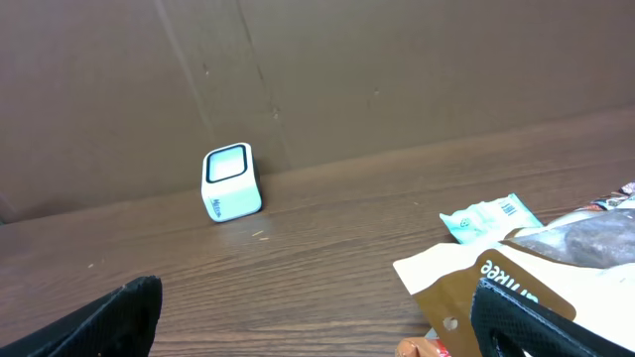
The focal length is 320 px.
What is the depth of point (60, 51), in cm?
61.8
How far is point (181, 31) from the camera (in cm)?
57.5
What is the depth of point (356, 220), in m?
0.447
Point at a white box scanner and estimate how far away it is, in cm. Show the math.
Pixel: (230, 184)
Endpoints: (201, 190), (257, 175)
Apparent span = √((257 - 201)² + (190 - 175)²) = 58 px
Physical span ≈ 9.4 cm
Distance from the camera = focal length × physical span / apparent span = 320 × 9.4 / 58 = 51.9 cm
